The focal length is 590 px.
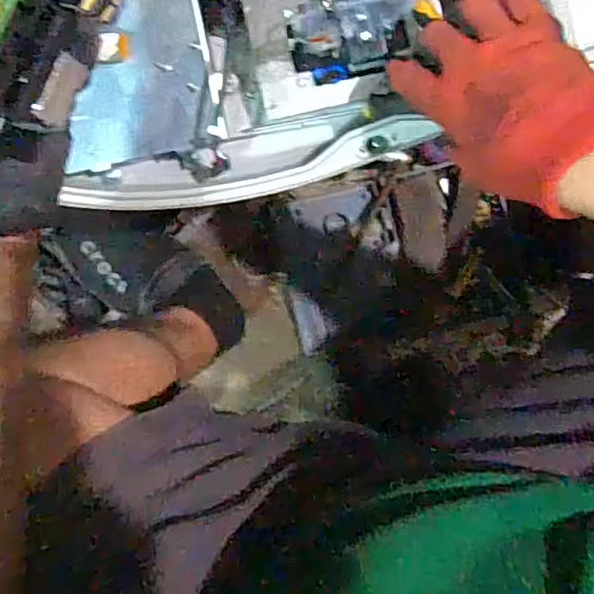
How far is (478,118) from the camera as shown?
321mm

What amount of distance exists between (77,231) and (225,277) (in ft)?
0.72

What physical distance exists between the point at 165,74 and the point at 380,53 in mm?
159

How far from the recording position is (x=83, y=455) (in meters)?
0.40

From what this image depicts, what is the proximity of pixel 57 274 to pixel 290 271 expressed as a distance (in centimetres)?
29.9

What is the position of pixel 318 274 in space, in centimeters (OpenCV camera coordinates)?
(3.0, -3.9, 81.5)

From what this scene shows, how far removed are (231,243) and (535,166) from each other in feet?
1.85

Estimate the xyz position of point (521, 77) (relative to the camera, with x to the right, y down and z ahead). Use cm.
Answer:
(12.5, -12.2, 30.6)

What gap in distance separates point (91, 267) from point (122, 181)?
29.8 centimetres

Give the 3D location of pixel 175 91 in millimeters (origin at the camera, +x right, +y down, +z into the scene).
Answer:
(-90, -153, 411)

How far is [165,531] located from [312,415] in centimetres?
43.9

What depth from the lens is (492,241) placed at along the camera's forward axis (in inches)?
29.29

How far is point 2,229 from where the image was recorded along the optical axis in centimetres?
24.9

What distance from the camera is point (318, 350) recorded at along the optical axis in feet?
2.71

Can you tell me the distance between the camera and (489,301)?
29.97 inches

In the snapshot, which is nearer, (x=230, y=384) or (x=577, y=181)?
(x=577, y=181)

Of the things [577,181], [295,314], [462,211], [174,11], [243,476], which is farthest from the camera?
[295,314]

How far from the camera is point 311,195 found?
80.2 centimetres

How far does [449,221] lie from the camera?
29.99 inches

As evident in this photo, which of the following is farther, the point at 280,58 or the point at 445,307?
the point at 445,307

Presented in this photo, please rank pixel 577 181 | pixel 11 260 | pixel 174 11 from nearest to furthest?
pixel 11 260 → pixel 577 181 → pixel 174 11

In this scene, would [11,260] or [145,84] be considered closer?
[11,260]

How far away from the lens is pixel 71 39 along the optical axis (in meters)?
0.18
